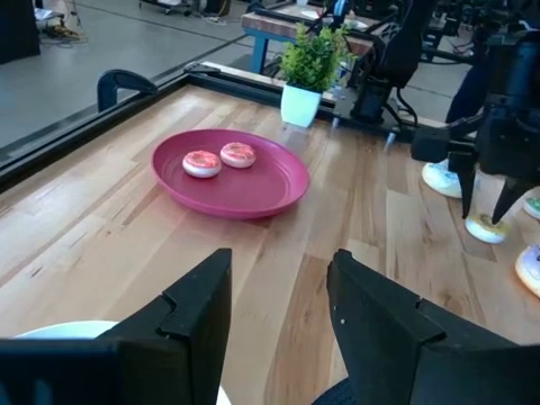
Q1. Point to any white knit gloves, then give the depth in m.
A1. This photo doesn't show any white knit gloves.

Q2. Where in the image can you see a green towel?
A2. I don't see a green towel.

Q3. Locate a yellow donut and estimate the distance from the camera (m).
A3. (x=485, y=230), 0.474 metres

